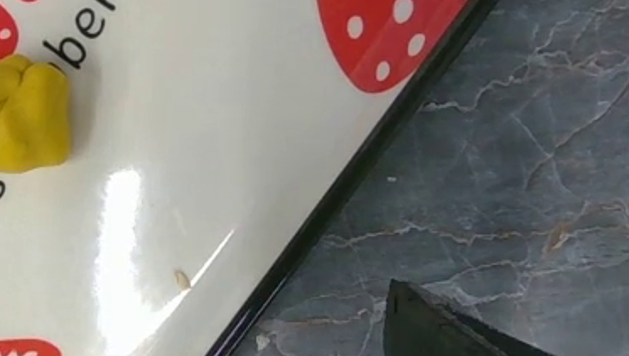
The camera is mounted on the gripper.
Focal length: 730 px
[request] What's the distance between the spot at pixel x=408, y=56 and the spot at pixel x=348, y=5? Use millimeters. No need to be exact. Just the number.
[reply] 25
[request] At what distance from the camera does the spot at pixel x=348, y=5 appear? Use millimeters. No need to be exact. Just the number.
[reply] 227
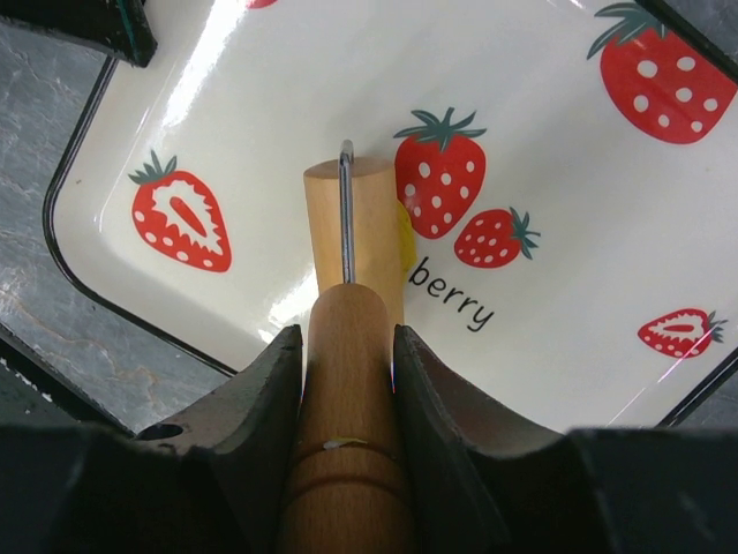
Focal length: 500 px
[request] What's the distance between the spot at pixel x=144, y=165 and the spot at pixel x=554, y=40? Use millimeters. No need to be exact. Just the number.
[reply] 208
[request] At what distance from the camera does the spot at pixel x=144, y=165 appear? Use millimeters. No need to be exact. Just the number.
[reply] 249
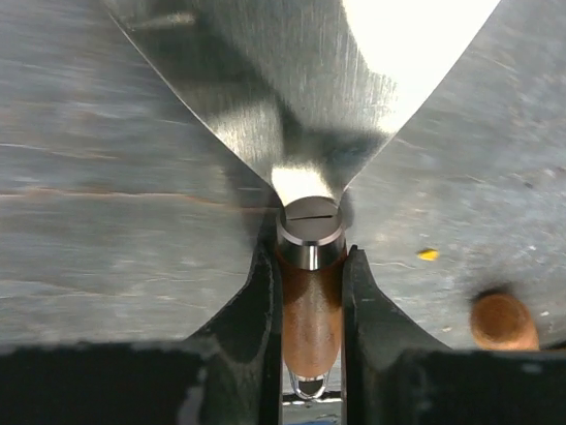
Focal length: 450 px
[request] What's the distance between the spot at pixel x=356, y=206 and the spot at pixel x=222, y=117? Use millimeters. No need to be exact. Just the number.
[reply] 56
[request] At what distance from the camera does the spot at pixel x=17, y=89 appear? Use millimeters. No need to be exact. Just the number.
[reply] 92
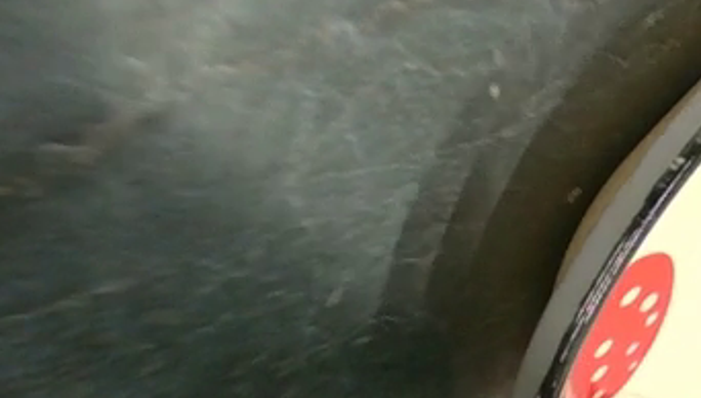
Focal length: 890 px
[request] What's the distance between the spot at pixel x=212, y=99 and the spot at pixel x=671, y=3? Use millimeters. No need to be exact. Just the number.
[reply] 70
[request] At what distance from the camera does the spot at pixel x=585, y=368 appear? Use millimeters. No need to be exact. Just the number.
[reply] 155
